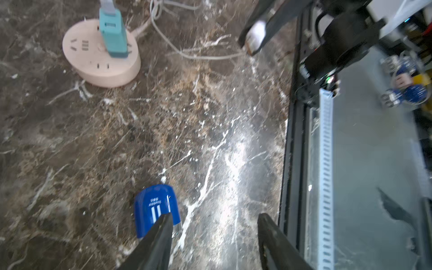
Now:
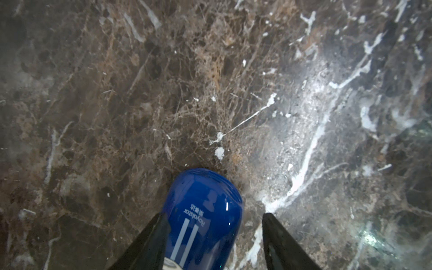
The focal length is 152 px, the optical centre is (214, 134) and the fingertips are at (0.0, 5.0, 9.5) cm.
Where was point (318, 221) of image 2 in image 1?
[215, 213]
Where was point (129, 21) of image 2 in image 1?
[120, 115]
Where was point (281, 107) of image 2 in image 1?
[193, 156]
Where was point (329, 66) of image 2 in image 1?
[211, 140]
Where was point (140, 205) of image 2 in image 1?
[108, 217]
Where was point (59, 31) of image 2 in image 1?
[75, 115]
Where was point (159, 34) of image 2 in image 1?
[136, 122]
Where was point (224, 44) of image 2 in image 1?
[167, 129]
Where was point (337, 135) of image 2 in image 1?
[217, 168]
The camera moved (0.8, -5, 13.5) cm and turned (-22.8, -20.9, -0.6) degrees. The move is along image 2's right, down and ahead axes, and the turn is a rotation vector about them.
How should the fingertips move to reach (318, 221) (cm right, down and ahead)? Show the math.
Match in image 1: (215, 213)
Lens distortion: small
Without the rotation = (215, 213) rotated by (22.8, 20.9, 0.6) degrees = (270, 149)
Disparity in y = 149 - 221 = -72 px
Pixels from centre = 149 - 134 = 15 px
Depth = (focal length * move down - pixels from centre * move ahead) / disparity = (152 * (-5) - 15 * 13.5) / (-72) = (-760 - 202.5) / (-72) = -962.5 / (-72) = 13.4 cm
Right of the camera ~ 9.2 cm
Down from the camera ~ 7.2 cm
From the fingertips = (right, down, depth) - fingertips = (9.2, 7.2, 13.4) - (0.0, 5.0, 9.5) = (9.2, 2.2, 3.9) cm
Would the fingertips close on that exact spot? no
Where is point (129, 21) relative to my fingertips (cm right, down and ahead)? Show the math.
Match in image 1: (120, 115)
Lens distortion: small
Without the rotation = (120, 115) rotated by (22.8, 20.9, 0.6) degrees = (179, 53)
Disparity in x = 179 - 129 = 50 px
Pixels from centre = 179 - 214 = -35 px
Depth = (focal length * move right - pixels from centre * move ahead) / disparity = (152 * 0.8 - (-35) * 13.5) / 50 = (121.6 - (-472.5)) / 50 = 594.1 / 50 = 11.9 cm
Right of the camera ~ -6.7 cm
Down from the camera ~ -8.3 cm
From the fingertips = (right, down, depth) - fingertips = (-6.7, -8.3, 11.9) - (0.0, 5.0, 9.5) = (-6.7, -13.3, 2.4) cm
Would the fingertips close on that exact spot? no
